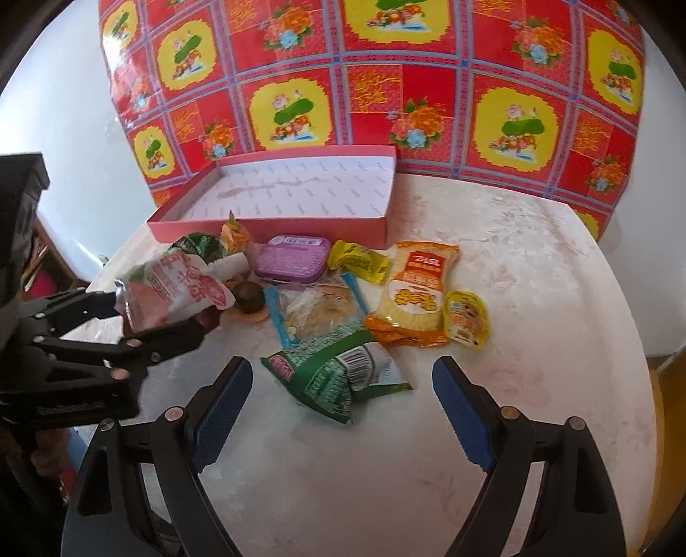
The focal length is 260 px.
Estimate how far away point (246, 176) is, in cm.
34.9
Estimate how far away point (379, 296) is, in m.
0.182
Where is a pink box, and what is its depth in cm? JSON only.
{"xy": [332, 192], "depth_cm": 28.2}
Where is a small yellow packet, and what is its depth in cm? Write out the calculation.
Location: (365, 264)
Edge pixels: (354, 274), (363, 246)
Apparent size = √((363 - 354)² + (274 - 246)²) = 29 px
Real size ≈ 2.1 cm
Depth = focal length · real size / apparent size = 260 · 2.1 / 29 = 18.8 cm
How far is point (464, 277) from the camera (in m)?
0.187
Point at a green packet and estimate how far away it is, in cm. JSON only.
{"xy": [337, 368], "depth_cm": 11.2}
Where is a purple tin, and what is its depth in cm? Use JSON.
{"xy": [289, 258], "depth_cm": 19.3}
